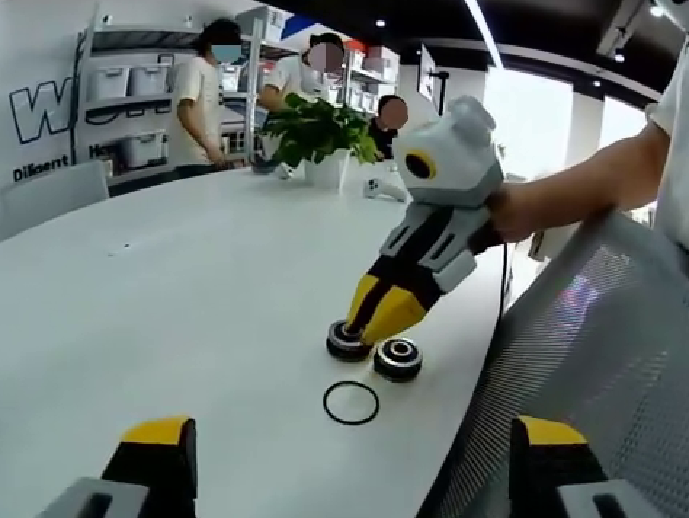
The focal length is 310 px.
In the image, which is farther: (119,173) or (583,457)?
(119,173)

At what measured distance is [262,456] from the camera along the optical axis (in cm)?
17.0

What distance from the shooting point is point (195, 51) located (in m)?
2.185

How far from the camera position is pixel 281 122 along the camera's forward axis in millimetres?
862

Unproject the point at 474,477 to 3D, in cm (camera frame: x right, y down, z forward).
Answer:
(8.9, 15.1, 15.9)

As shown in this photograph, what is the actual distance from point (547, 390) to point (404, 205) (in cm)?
68.2

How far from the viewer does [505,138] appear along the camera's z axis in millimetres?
4581

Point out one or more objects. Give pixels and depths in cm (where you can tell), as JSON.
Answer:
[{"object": "ring", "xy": [352, 402]}, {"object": "potted plant", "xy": [317, 131], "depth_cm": 85.4}]

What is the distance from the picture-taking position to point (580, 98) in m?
3.601

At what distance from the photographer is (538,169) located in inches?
173.03

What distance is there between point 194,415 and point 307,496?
4.20 inches

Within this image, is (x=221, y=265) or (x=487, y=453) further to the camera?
(x=221, y=265)

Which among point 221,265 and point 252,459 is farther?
point 221,265

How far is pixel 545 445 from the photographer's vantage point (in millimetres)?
70

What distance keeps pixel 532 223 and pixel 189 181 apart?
1178 millimetres

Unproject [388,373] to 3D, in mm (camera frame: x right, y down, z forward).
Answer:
(37, 95, 243)

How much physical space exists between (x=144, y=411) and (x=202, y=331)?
113 mm

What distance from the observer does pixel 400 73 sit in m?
5.038
